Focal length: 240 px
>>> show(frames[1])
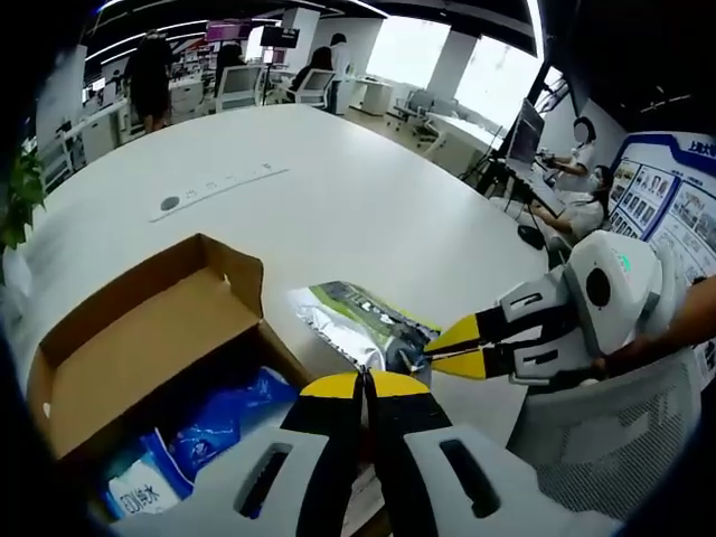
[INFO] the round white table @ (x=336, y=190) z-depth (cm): 42.3
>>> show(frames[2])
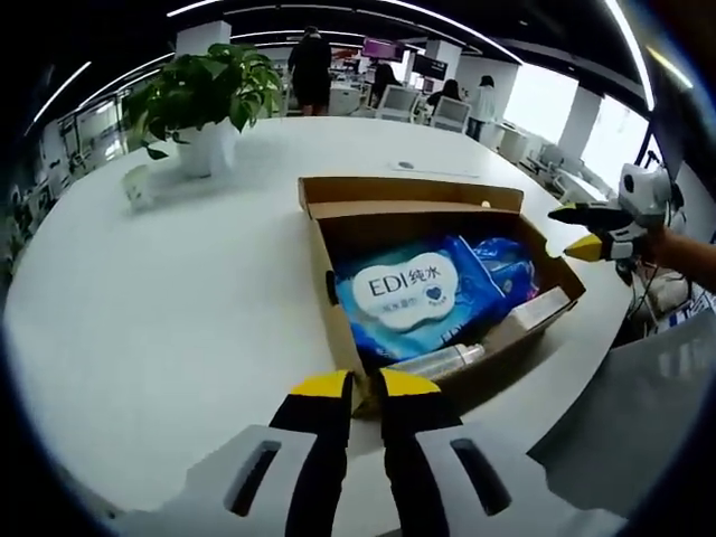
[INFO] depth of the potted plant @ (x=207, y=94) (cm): 26.0
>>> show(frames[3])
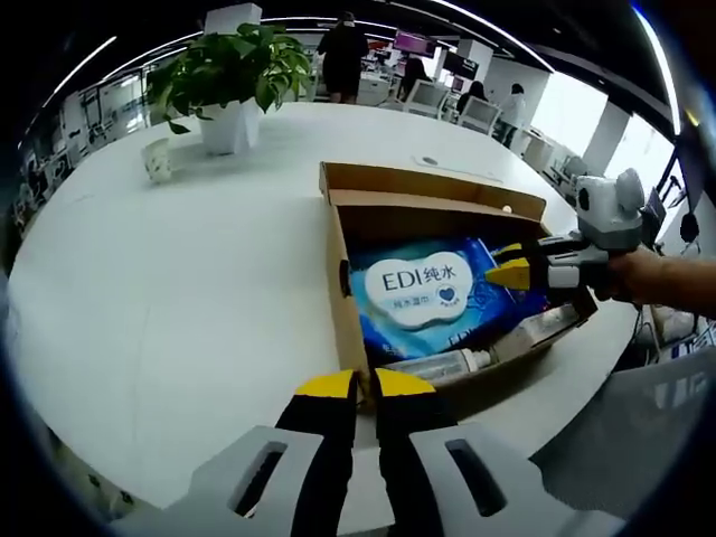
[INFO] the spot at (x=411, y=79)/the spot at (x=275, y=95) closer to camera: spot at (x=275, y=95)
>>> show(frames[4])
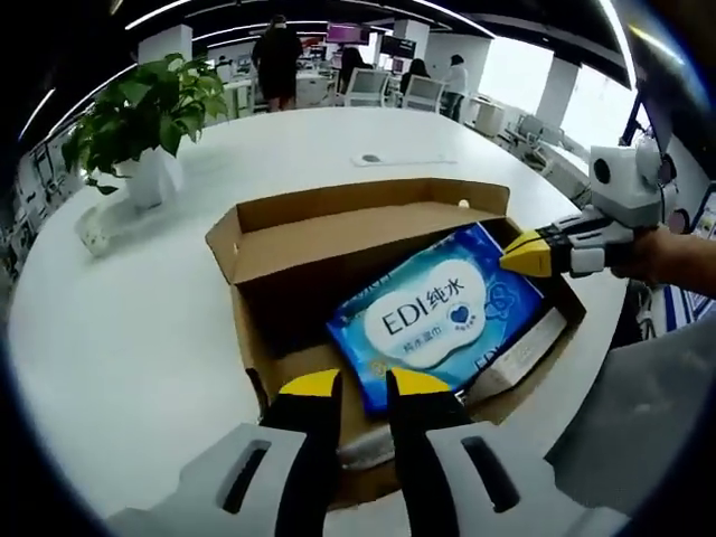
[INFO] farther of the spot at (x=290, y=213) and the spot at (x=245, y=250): spot at (x=290, y=213)
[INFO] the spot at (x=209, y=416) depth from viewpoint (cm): 15.2
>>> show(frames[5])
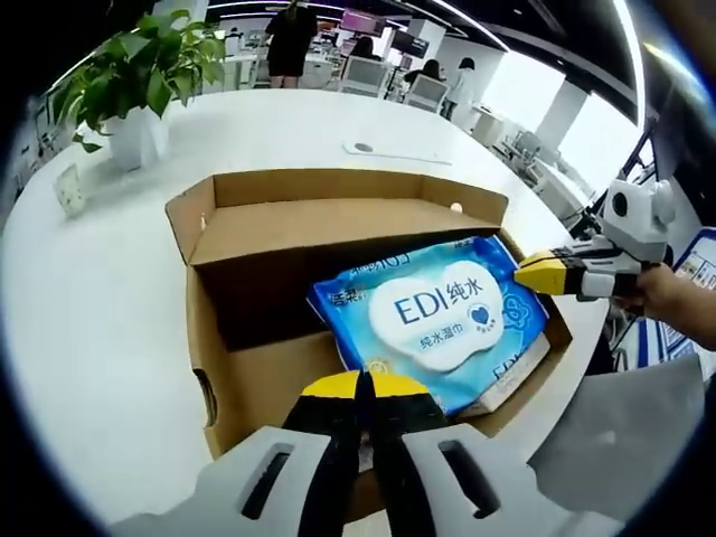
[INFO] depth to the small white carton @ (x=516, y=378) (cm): 15.3
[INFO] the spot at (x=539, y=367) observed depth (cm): 16.3
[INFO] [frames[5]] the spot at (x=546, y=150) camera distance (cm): 284.8
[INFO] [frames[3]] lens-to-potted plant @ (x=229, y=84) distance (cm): 27.3
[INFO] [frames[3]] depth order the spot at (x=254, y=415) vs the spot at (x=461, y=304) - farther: spot at (x=461, y=304)
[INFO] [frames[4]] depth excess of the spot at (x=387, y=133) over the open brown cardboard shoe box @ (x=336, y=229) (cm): 39.8
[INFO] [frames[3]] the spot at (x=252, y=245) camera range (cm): 27.3
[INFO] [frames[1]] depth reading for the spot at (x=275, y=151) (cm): 48.4
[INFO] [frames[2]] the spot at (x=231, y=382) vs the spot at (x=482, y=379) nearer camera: spot at (x=231, y=382)
